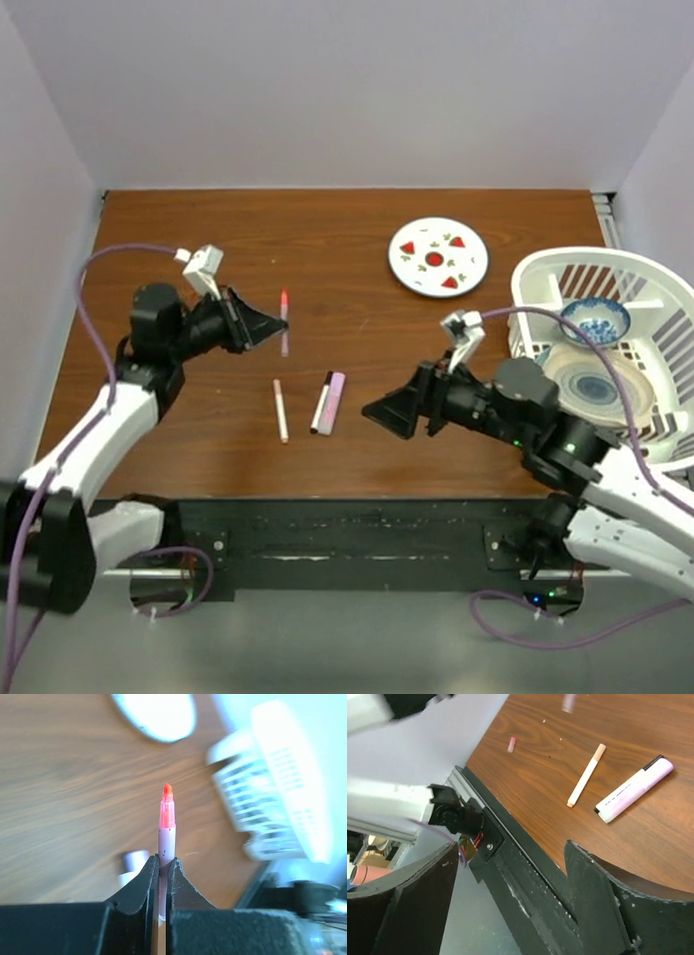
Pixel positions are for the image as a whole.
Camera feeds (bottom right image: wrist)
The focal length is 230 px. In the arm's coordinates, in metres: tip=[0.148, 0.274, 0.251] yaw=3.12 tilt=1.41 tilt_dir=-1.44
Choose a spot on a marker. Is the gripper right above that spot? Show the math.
Marker: at (636, 789)
Spot straight below the gripper: (632, 891)
Error right in the image ≈ 0.041 m
Error up in the image ≈ 0.135 m
Image right, in the arm's axes = (cos(yaw), sin(yaw)) = (cos(3.12), sin(3.12)) = (-1.000, 0.022)
Image up, in the arm's axes = (-sin(yaw), cos(yaw)) = (-0.022, -1.000)
Move = error right × image right + error up × image up = 0.041 × (-1.000, 0.022) + 0.135 × (-0.022, -1.000) = (-0.044, -0.134) m
Goal = tip + move = (0.148, 0.274) + (-0.044, -0.134) = (0.104, 0.140) m
Length of the move = √((-0.044)² + (-0.134)²) = 0.141 m
Lined up (within 0.02 m)? 0.141 ≥ 0.02, so no
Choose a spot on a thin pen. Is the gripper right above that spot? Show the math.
Thin pen: at (586, 775)
Spot straight below the gripper: (632, 891)
Error right in the image ≈ -0.030 m
Error up in the image ≈ 0.199 m
Image right, in the arm's axes = (cos(yaw), sin(yaw)) = (cos(3.12), sin(3.12)) = (-1.000, 0.022)
Image up, in the arm's axes = (-sin(yaw), cos(yaw)) = (-0.022, -1.000)
Move = error right × image right + error up × image up = -0.030 × (-1.000, 0.022) + 0.199 × (-0.022, -1.000) = (0.026, -0.200) m
Goal = tip + move = (0.148, 0.274) + (0.026, -0.200) = (0.174, 0.074) m
Length of the move = √(0.026² + (-0.200)²) = 0.202 m
Lined up (within 0.02 m)? 0.202 ≥ 0.02, so no
